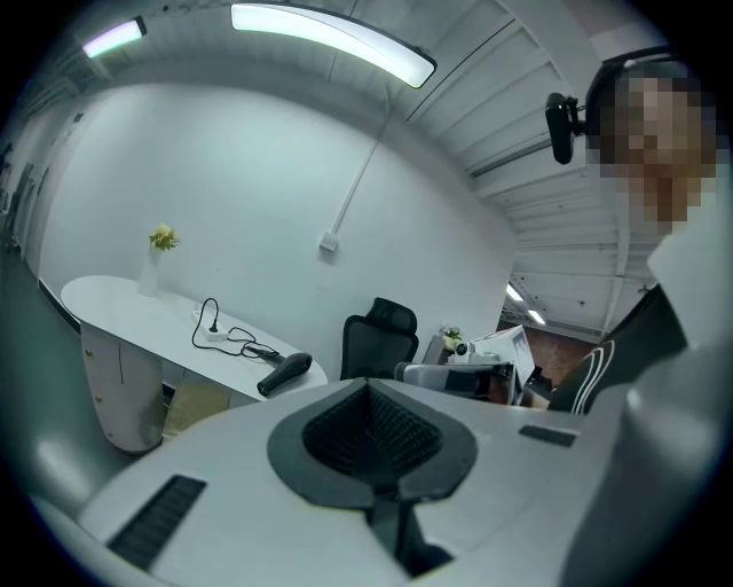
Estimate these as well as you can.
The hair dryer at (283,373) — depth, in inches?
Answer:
19 in
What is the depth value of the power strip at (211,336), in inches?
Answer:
20 in
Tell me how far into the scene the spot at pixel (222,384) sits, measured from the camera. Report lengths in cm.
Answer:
35 cm
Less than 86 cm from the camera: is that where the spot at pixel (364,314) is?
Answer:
no
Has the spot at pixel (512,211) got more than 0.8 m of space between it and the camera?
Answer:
yes
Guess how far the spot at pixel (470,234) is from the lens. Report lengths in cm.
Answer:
143 cm
